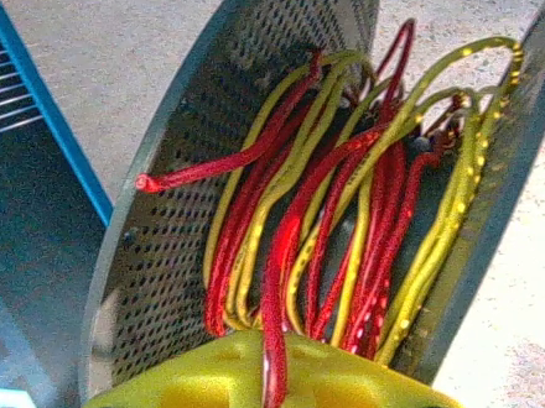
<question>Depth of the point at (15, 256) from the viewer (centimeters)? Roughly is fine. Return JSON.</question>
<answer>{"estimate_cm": 65}</answer>
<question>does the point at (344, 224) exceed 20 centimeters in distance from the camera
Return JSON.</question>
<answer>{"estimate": false}</answer>
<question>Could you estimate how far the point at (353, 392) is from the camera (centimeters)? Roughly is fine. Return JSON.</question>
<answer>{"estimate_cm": 7}</answer>
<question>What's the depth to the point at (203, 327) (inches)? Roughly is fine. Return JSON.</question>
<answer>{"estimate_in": 6}</answer>
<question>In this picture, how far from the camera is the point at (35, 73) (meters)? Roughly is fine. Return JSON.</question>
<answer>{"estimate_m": 0.69}</answer>
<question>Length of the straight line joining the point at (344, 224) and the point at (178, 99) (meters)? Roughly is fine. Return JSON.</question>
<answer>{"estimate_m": 0.06}</answer>
